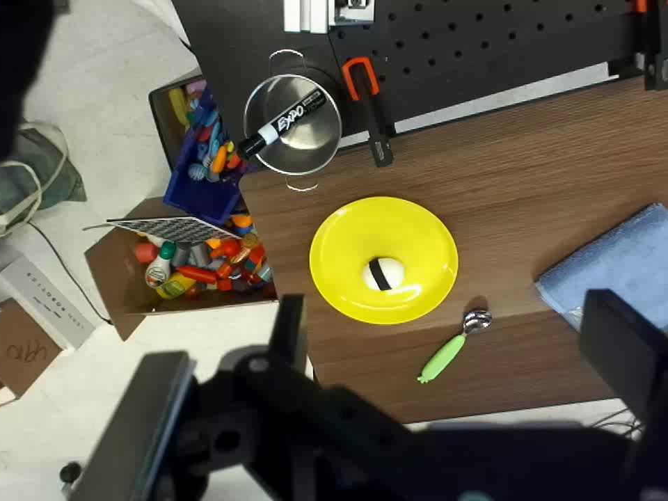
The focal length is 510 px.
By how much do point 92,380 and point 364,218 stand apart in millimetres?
1732

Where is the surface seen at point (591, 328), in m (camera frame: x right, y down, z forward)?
(0.079, 0.024, 0.153)

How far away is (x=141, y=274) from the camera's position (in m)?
1.529

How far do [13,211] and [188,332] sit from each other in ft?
2.095

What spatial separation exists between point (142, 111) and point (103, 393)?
1163 millimetres

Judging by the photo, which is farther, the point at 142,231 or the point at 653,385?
the point at 142,231

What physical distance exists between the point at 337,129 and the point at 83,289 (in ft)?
4.870

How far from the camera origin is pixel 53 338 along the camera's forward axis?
170.8cm

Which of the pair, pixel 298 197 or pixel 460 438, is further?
pixel 298 197

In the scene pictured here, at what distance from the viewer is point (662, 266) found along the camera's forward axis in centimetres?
59.1

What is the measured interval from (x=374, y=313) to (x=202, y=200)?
24.72 inches

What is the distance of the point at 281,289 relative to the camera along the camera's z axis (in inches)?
28.24

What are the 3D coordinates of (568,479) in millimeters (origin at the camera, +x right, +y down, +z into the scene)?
(39, 38, 82)

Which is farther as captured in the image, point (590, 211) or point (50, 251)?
point (50, 251)

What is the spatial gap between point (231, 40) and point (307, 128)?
0.398ft

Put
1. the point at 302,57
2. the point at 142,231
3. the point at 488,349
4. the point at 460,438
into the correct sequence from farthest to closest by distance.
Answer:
the point at 142,231 > the point at 488,349 > the point at 302,57 > the point at 460,438

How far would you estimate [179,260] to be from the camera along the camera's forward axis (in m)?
1.506

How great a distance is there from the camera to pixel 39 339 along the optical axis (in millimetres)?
1663

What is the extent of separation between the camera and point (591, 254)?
610 millimetres

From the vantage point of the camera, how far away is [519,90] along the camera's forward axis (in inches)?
21.37

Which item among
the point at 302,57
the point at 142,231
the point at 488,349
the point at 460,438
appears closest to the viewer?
the point at 460,438

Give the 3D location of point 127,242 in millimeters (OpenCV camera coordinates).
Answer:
(-591, -23, 1499)

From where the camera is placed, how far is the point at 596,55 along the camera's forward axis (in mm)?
502
